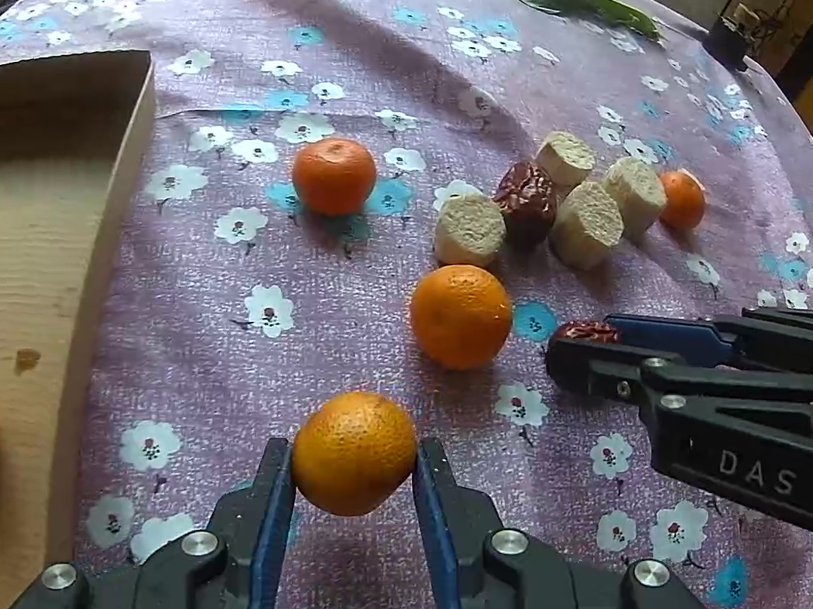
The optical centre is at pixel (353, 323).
[request] in camera coordinates (x right, y down, z forward), what is the position of the mandarin? use centimeters.
[reply] (0.0, 2.8, 10.5)
